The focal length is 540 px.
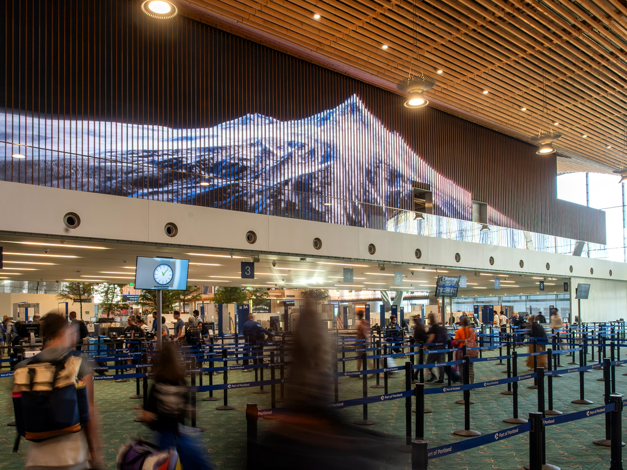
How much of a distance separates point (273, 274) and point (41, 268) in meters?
8.43

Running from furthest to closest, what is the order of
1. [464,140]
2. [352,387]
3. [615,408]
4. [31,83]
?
[464,140] → [31,83] → [352,387] → [615,408]

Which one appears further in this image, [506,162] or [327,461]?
[506,162]

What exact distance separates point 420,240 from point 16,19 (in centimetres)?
1337

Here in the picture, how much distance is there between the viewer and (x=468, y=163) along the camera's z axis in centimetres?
2301

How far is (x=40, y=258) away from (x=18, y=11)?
6904 mm

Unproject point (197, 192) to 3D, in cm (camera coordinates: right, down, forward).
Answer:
(-295, -110, 1406)

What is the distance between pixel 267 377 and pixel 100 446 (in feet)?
31.0

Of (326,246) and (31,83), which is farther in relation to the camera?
(326,246)

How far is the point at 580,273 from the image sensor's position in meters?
26.4

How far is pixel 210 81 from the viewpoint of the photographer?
15.5m

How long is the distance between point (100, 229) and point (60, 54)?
4.24 meters

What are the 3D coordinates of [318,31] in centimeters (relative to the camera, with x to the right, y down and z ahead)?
(13, -545, 1447)

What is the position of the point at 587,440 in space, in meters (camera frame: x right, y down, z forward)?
(3.07, 2.30, 5.86)

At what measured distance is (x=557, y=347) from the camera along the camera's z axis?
48.2ft

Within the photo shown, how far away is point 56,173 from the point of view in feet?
38.4

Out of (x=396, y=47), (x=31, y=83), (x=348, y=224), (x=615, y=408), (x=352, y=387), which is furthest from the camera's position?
(x=348, y=224)

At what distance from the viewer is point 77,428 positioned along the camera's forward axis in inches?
119

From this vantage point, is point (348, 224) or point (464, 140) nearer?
point (348, 224)

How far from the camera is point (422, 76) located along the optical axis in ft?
41.8

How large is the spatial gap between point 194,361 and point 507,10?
10565 mm

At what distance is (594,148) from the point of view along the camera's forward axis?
74.9 ft

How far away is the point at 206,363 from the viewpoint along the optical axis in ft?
55.2
